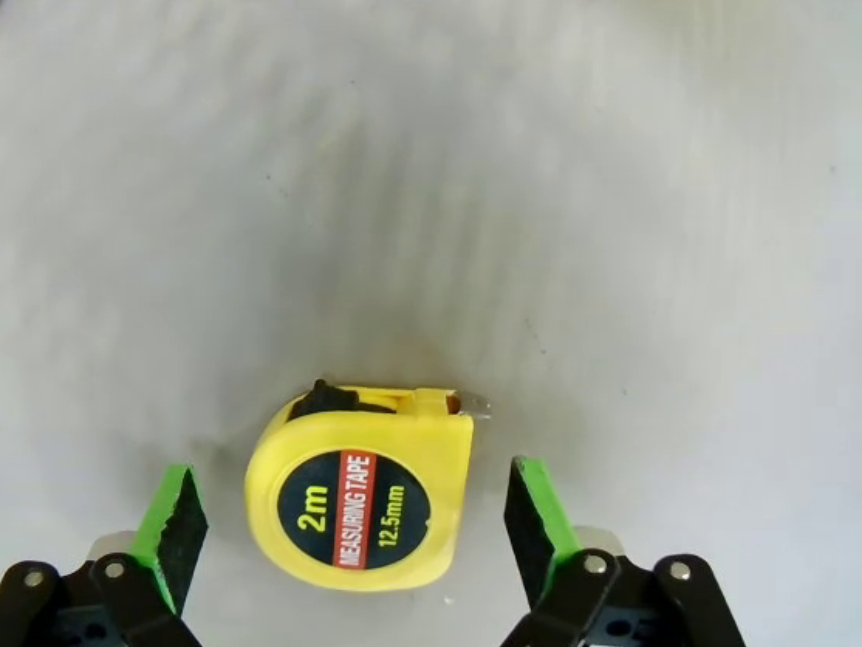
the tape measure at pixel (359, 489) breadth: 5.5 centimetres
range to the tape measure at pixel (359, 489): 13.4 centimetres
